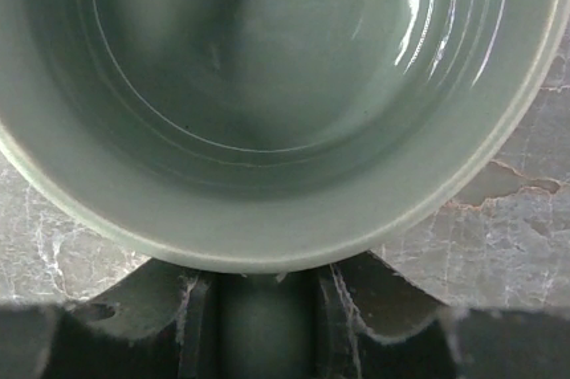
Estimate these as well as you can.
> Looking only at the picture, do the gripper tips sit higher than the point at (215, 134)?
Nope
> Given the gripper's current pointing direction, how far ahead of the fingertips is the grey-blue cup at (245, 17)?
3.9 centimetres
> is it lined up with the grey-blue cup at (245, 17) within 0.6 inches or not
Nope
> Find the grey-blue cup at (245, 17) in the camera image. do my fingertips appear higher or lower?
Lower
